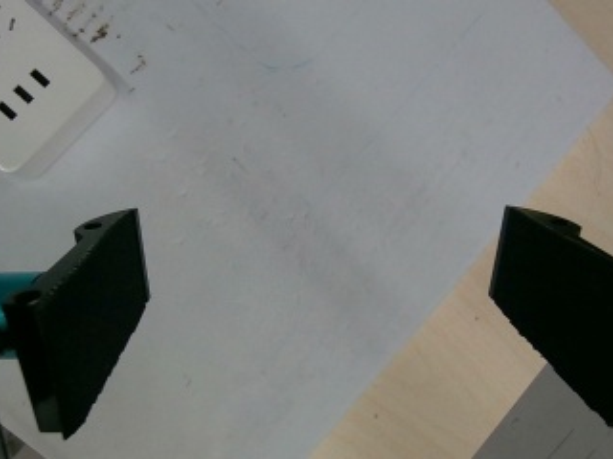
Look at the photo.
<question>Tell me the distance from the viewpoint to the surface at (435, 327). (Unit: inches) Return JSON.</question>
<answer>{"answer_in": 13.5}</answer>
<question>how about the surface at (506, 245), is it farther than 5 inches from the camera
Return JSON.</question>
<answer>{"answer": false}</answer>
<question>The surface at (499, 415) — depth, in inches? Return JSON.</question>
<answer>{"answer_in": 14.1}</answer>
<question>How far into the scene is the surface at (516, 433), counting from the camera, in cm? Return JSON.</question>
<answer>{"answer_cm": 112.6}</answer>
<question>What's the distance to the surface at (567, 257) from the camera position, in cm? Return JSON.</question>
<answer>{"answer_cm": 8.3}</answer>
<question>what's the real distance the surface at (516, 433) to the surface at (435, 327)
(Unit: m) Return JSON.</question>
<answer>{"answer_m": 1.008}</answer>
